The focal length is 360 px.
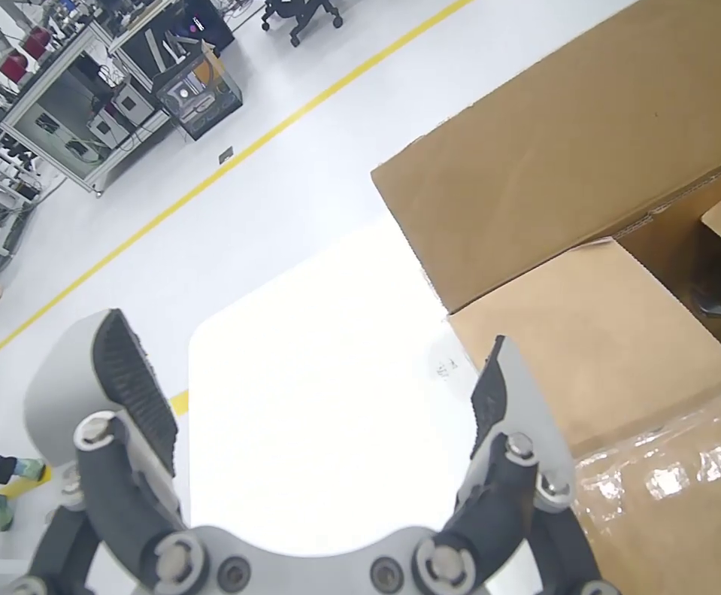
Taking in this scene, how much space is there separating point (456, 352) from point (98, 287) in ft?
8.546

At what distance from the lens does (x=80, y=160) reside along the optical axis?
287.7 cm

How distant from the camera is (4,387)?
218.0 cm

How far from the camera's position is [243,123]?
2412 mm

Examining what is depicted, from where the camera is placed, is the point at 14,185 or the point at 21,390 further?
the point at 14,185

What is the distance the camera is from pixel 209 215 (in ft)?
6.658

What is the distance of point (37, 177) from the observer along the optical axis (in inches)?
170.72

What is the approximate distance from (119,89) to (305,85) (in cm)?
162.9

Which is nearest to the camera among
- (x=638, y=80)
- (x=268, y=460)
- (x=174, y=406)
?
(x=638, y=80)

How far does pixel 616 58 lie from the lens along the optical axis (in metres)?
0.239

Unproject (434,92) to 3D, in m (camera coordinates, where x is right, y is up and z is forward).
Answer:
(0.331, 0.930, 1.717)

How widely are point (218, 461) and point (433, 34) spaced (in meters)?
2.256

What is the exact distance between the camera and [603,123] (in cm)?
25.0

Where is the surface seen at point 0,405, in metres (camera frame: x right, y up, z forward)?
(-2.505, -0.744, 2.077)

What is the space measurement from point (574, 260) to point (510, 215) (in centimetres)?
5.2

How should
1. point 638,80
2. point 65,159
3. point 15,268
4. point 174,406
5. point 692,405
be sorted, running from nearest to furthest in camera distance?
point 692,405
point 638,80
point 174,406
point 65,159
point 15,268

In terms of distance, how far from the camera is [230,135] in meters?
2.418

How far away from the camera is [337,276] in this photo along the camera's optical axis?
564 millimetres

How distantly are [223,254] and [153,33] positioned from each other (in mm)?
1883

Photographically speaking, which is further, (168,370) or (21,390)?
(21,390)

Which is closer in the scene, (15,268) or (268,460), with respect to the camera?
(268,460)

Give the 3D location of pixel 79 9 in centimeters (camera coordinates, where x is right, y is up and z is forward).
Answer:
(-205.7, 215.3, 237.7)

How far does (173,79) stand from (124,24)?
2.058 feet
